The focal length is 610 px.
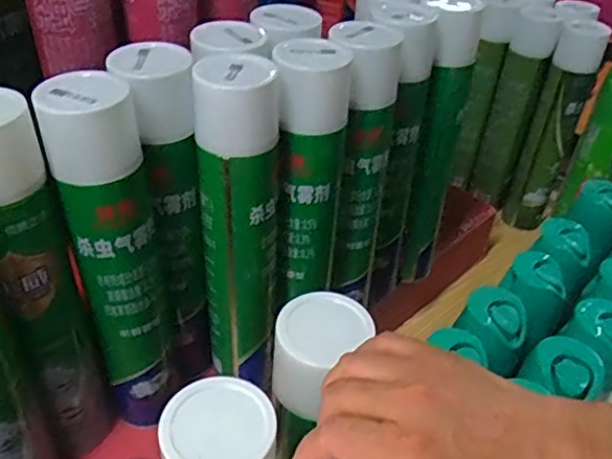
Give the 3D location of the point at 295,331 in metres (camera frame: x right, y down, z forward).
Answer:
(-0.007, 0.065, 0.385)

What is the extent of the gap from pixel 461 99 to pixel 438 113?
0.117 ft

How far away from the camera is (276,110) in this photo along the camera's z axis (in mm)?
465

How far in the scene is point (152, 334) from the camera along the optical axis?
1.778ft

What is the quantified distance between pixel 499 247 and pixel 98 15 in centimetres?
75.7

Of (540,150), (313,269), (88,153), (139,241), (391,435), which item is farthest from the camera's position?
(540,150)

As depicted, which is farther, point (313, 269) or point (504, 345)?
point (313, 269)

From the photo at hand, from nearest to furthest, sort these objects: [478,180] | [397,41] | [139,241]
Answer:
[139,241] → [397,41] → [478,180]

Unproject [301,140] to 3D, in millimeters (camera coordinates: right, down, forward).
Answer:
(-3, -72, 489)

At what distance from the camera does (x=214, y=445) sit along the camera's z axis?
0.322 metres

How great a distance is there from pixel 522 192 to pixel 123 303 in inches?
29.57

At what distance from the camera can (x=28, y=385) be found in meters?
0.487

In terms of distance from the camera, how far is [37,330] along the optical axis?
0.472 m

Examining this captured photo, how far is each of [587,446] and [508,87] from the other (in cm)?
77.7

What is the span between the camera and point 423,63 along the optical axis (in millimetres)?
580

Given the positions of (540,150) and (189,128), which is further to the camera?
(540,150)

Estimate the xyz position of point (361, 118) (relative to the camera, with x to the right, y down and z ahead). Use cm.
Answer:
(4.8, -9.7, 53.0)

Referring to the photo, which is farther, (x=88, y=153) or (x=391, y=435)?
(x=88, y=153)

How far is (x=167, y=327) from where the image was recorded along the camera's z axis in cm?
56.3

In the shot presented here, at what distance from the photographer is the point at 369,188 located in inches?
23.12

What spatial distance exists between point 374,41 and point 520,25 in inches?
19.09

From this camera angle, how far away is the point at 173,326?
570 millimetres

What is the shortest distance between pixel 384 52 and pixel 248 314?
26.3 centimetres
